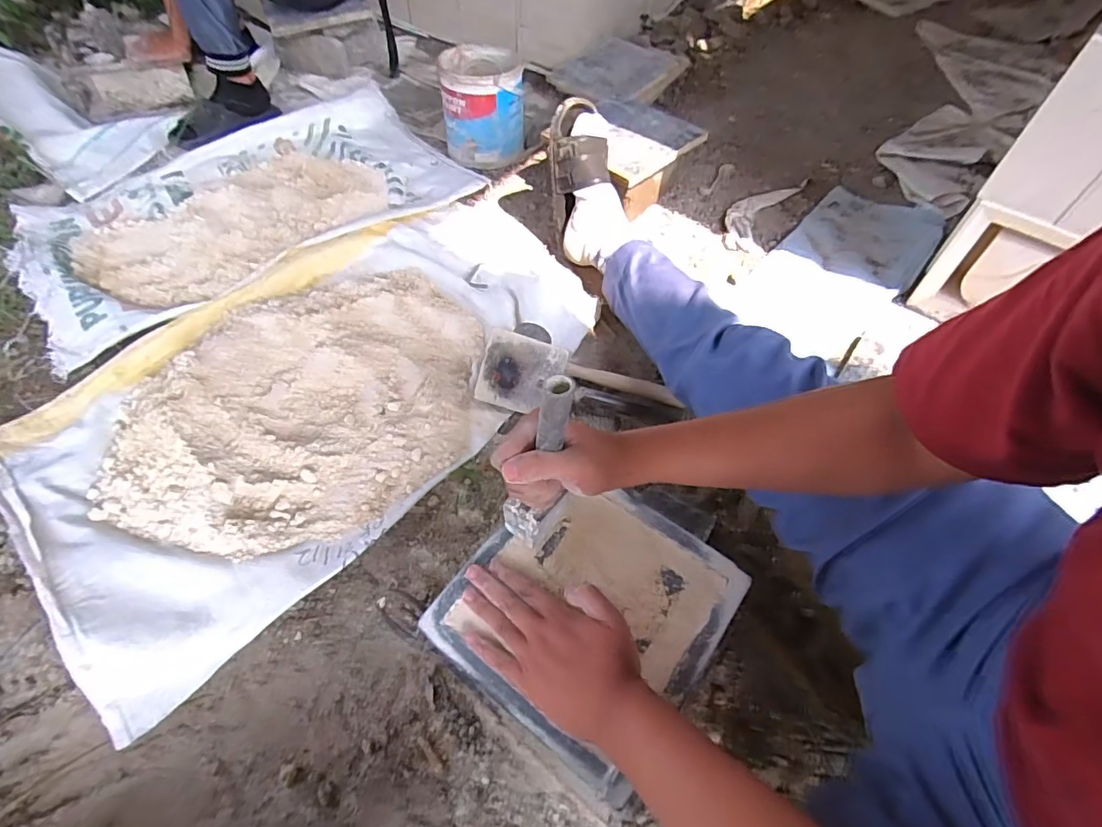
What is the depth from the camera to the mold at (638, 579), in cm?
53.0
